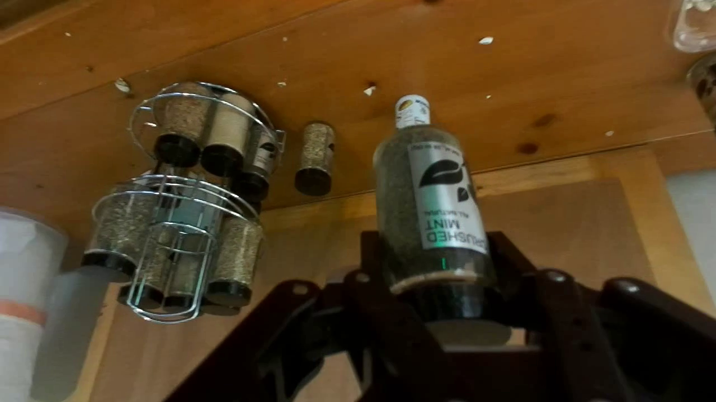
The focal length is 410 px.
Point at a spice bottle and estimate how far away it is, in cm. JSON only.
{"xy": [311, 185], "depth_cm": 49.1}
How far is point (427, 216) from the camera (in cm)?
14.4
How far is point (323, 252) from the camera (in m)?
0.640
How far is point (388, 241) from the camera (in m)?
0.148
